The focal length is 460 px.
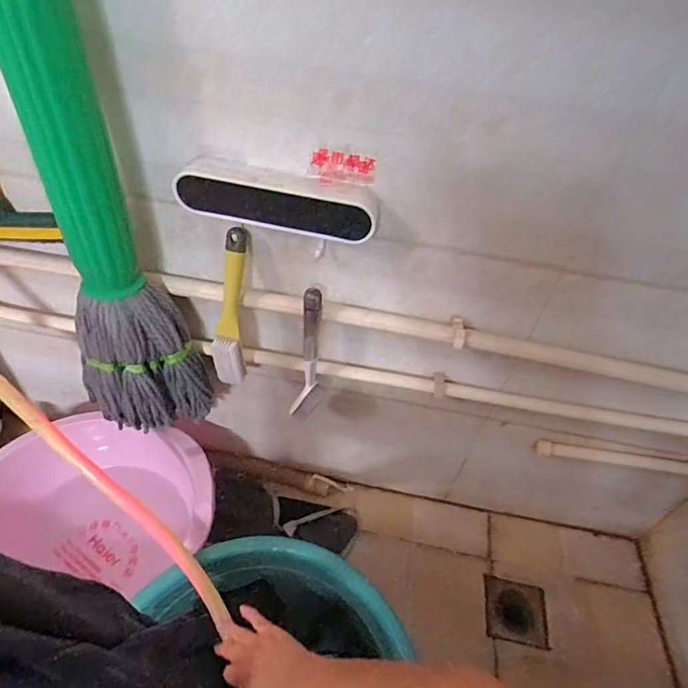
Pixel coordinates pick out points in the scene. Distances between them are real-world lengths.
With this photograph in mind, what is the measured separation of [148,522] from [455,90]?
2.182 ft

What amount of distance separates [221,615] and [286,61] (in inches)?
26.39

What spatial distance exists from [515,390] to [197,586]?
540mm

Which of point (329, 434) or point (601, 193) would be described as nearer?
point (601, 193)

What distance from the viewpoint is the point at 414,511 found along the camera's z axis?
3.078 feet

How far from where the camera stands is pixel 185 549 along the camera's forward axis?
663 millimetres

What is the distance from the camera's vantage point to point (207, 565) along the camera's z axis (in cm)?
67.7

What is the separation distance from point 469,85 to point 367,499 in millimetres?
751

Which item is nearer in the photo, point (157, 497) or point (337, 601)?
point (337, 601)

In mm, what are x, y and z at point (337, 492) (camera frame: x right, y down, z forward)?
(-14, 301, 940)

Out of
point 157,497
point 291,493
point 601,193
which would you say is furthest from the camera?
point 291,493

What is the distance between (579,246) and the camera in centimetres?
53.0

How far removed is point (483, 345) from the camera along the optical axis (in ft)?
2.063

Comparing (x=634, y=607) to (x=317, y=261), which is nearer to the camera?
(x=317, y=261)

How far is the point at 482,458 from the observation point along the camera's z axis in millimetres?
851

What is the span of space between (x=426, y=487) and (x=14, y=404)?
0.717m

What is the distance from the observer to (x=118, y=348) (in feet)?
1.965

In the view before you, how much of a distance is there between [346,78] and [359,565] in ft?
2.661

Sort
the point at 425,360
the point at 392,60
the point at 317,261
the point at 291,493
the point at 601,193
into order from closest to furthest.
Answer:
1. the point at 392,60
2. the point at 601,193
3. the point at 317,261
4. the point at 425,360
5. the point at 291,493

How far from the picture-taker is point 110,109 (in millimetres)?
507

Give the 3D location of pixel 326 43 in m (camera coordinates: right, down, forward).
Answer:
(-0.016, -0.279, 0.431)

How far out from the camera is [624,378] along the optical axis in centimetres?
63.7

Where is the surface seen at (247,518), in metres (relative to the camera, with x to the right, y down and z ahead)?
(-0.187, 0.337, 0.896)
